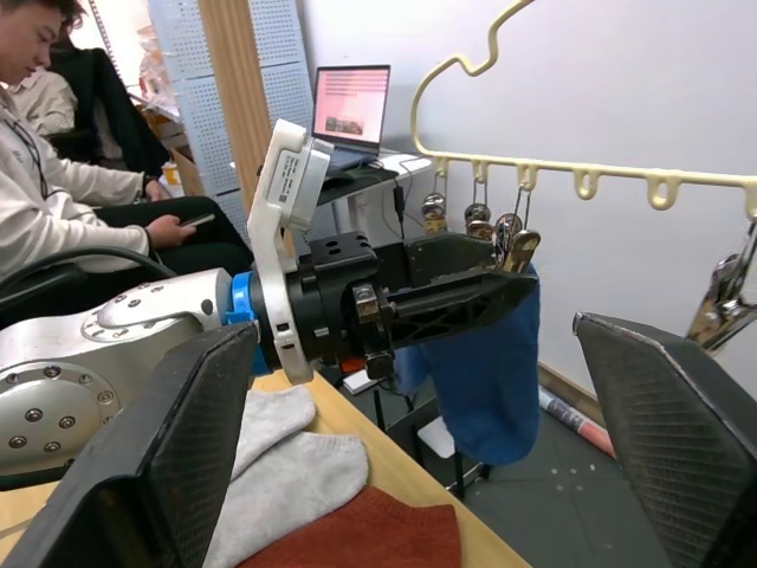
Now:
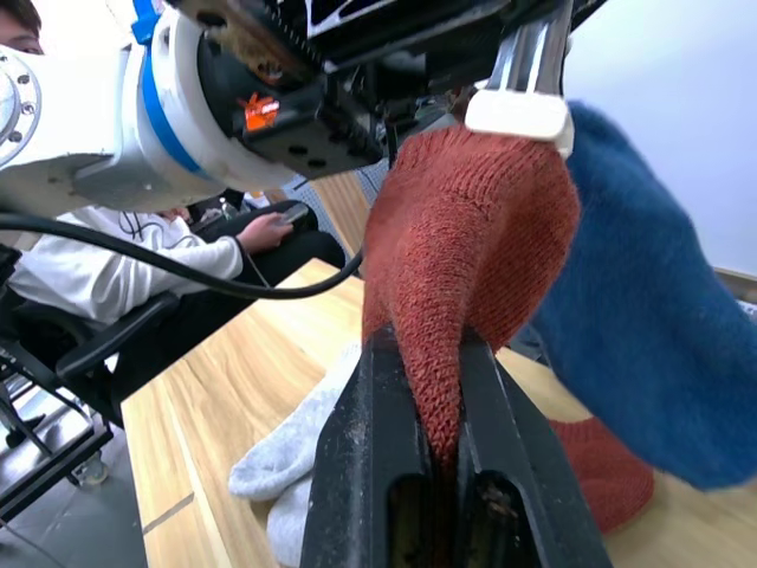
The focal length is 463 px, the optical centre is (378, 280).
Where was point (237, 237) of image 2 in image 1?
[146, 228]
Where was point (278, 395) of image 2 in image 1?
hidden
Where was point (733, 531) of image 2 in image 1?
out of view
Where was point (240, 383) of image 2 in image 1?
hidden
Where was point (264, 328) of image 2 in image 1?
hidden
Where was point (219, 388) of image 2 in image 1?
hidden
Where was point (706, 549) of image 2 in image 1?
out of view
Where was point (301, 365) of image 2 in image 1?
hidden
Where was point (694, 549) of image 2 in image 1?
out of view
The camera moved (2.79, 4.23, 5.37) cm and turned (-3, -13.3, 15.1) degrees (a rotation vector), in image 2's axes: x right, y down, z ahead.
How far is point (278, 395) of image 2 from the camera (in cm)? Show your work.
Same point in image 1: hidden, so can't triangulate
Estimated depth: about 47.7 cm
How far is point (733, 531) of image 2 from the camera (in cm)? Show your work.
Same point in image 1: out of view, so can't triangulate
Estimated depth: about 22.0 cm
